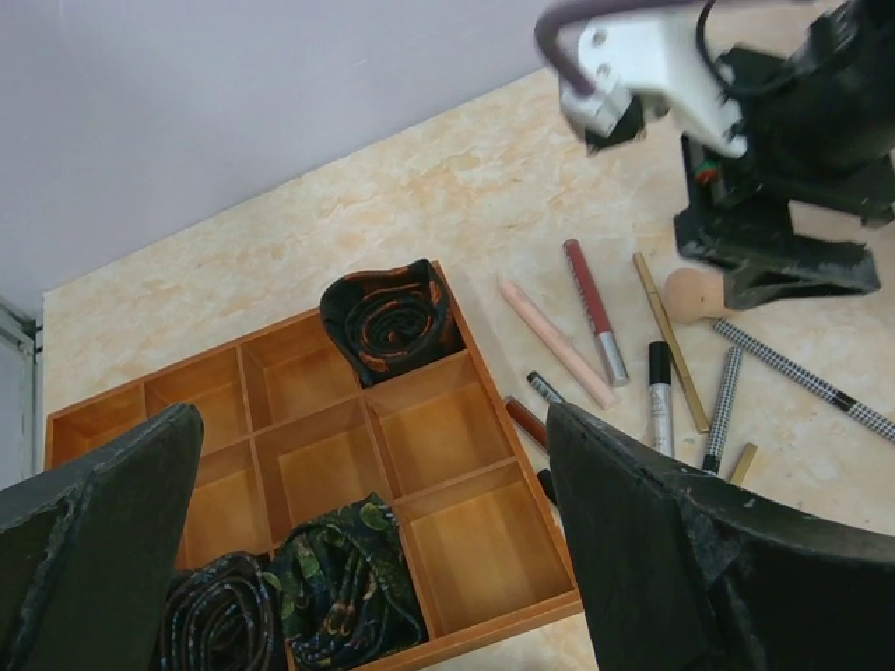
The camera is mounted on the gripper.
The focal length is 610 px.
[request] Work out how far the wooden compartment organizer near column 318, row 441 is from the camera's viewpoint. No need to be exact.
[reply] Roughly 46 cm
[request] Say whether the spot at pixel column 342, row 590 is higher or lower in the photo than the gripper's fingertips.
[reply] Lower
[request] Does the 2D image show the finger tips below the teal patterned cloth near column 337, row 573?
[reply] No
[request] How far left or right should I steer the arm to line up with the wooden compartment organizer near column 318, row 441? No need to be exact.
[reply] 4 cm to the left
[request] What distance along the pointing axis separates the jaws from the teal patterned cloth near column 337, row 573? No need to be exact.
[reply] Roughly 4 cm
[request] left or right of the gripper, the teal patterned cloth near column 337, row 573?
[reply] Left
